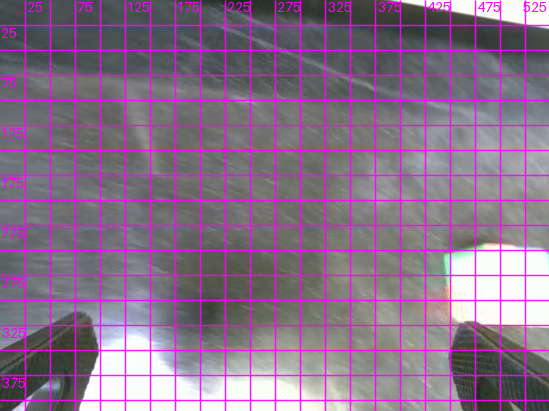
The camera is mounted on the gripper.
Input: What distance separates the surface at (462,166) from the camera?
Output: It's about 0.340 m away.
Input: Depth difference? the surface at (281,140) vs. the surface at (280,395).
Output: It's 0.058 m farther away.
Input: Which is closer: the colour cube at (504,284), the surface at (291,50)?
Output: That's the colour cube at (504,284).
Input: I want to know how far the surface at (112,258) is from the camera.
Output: Somewhere near 0.264 m.
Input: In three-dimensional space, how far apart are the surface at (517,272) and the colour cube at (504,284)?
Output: 0.014 m or so.
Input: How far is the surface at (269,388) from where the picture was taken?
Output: The surface at (269,388) sits about 0.257 m away.
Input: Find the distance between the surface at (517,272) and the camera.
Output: Close to 0.296 m.
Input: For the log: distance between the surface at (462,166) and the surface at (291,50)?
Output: Close to 0.188 m.
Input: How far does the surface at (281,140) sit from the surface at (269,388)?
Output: I'd say 0.190 m.
